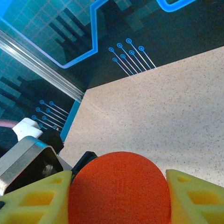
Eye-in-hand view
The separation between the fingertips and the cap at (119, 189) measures 0.6 inches.
